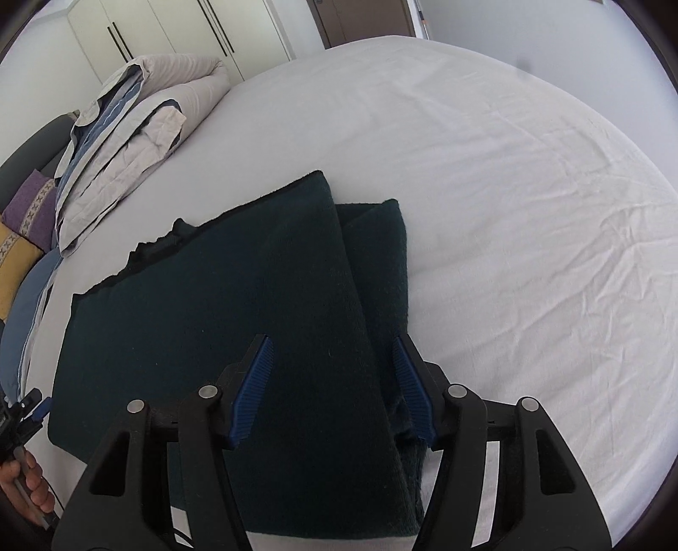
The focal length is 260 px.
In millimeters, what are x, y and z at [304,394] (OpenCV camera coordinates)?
(-15, 57, 116)

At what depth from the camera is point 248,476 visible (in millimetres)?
99

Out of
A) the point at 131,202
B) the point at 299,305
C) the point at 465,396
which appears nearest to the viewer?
the point at 465,396

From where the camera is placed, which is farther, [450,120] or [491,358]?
[450,120]

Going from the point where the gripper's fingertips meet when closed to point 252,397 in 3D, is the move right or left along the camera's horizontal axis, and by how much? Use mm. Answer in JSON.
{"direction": "left", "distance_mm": 30}

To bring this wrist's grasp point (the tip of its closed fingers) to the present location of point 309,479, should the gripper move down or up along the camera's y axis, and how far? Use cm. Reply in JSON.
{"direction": "down", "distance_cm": 5.5}

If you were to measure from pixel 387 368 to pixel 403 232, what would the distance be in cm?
8.3

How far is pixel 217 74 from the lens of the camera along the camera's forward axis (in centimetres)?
79.4

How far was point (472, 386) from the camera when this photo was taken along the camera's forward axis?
0.11 m

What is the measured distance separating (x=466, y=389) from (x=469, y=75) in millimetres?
478

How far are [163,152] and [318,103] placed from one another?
0.41 m

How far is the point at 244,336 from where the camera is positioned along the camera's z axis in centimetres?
14.6

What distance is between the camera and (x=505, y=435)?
0.185ft

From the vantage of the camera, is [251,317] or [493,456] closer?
[493,456]

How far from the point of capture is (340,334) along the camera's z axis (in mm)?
124

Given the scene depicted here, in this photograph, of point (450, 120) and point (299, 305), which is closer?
point (299, 305)

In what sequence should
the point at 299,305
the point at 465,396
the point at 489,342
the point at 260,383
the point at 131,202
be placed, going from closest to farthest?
the point at 465,396 < the point at 260,383 < the point at 489,342 < the point at 299,305 < the point at 131,202

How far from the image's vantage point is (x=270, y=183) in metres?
0.27

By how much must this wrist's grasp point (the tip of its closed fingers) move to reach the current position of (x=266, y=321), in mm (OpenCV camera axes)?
(-41, -10, 16)

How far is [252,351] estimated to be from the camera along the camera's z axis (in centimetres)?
9.6

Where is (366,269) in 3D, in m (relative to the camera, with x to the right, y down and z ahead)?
(0.016, -0.002, 0.145)

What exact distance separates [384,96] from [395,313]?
344 millimetres

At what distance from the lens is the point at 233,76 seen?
159.4 centimetres

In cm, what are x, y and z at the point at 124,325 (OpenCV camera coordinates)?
(-20.4, 5.0, 19.2)

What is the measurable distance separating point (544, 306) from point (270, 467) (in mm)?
164

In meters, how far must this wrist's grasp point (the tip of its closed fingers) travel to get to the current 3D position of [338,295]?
0.03

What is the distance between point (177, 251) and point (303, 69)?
2.344 feet
